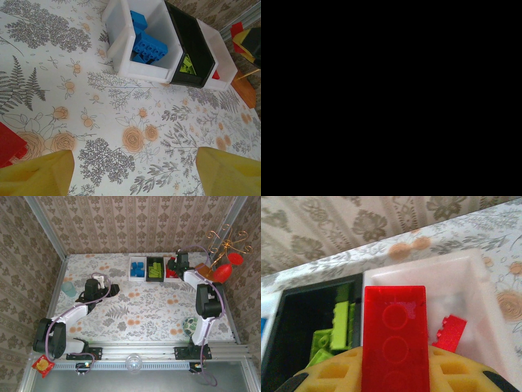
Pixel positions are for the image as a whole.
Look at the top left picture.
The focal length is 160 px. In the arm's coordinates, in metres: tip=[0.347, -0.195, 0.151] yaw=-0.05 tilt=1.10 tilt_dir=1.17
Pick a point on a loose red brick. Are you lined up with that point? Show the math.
Loose red brick: pixel (8, 144)
Where the gripper would land if it went straight down: (73, 174)
Error right in the image ≈ -0.070 m
Error up in the image ≈ 0.020 m
Image right, in the arm's axes = (cos(yaw), sin(yaw)) = (cos(-0.05), sin(-0.05)) = (0.999, -0.050)
Image up, in the arm's axes = (-sin(yaw), cos(yaw)) = (0.050, 0.999)
Move = error right × image right + error up × image up = -0.070 × (0.999, -0.050) + 0.020 × (0.050, 0.999) = (-0.069, 0.023) m
New position = tip + move = (0.347, -0.195) + (-0.069, 0.023) = (0.278, -0.172) m
Distance to move = √((-0.069)² + 0.023²) = 0.073 m
Lined up (within 0.02 m)? 0.073 ≥ 0.02, so no
